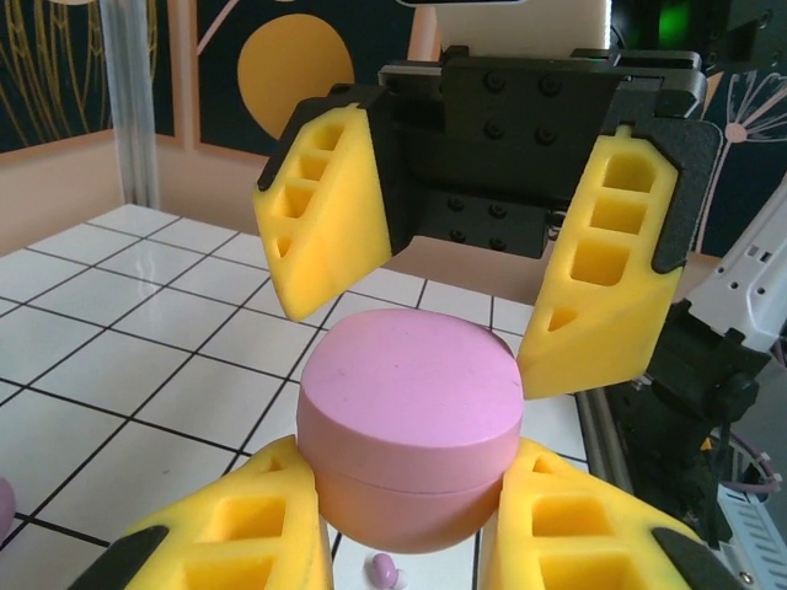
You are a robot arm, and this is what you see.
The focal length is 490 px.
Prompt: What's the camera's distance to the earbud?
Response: 328 millimetres

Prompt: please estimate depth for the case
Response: 73 millimetres

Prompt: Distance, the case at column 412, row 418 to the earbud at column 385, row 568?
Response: 304 millimetres

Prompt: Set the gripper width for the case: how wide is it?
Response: 36 millimetres

